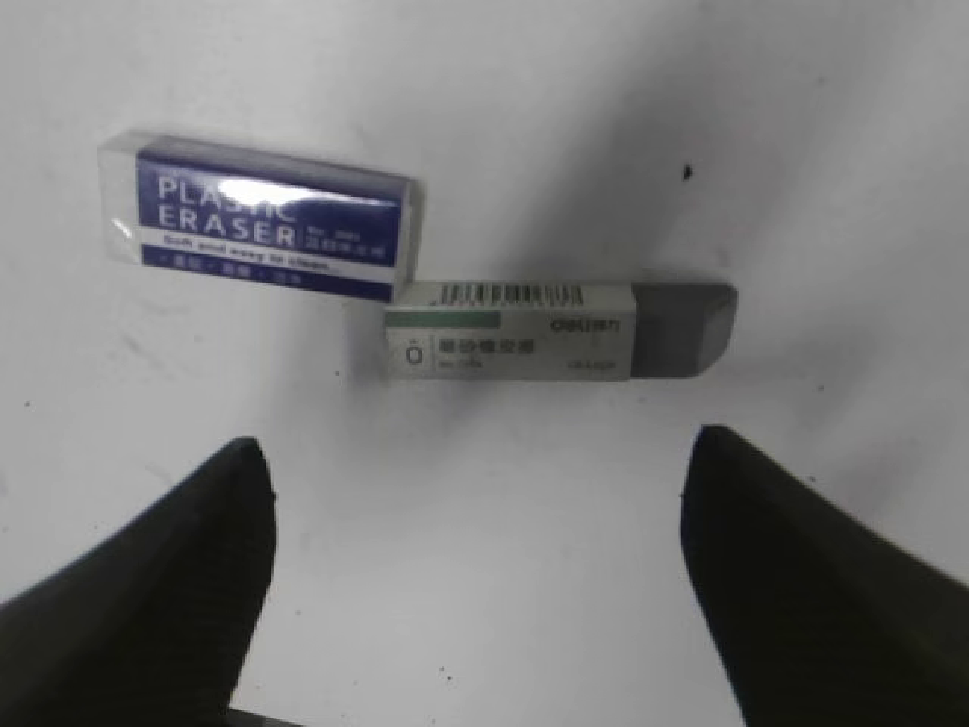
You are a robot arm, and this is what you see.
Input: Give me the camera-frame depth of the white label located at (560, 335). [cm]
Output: 13.9
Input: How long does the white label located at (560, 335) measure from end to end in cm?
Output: 4.6
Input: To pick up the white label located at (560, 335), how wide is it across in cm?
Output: 1.8
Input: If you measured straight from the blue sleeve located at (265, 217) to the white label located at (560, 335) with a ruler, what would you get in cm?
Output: 5.6
